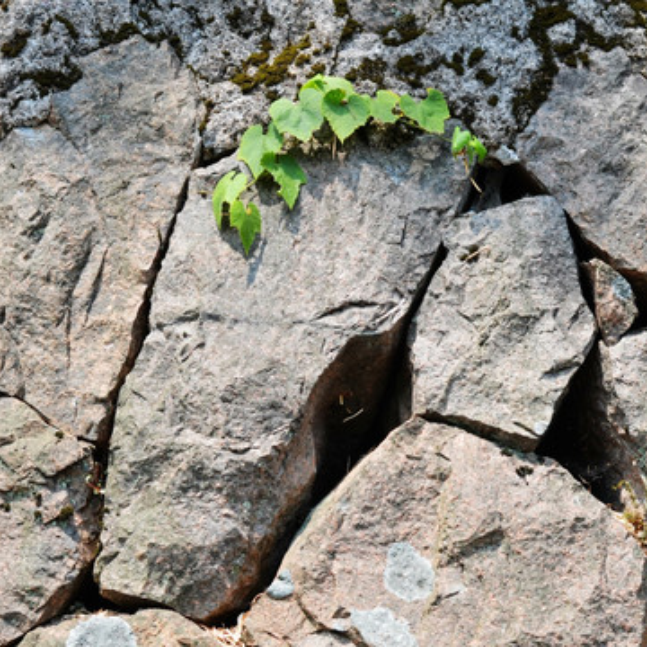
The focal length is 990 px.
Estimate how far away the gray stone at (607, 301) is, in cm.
369.3
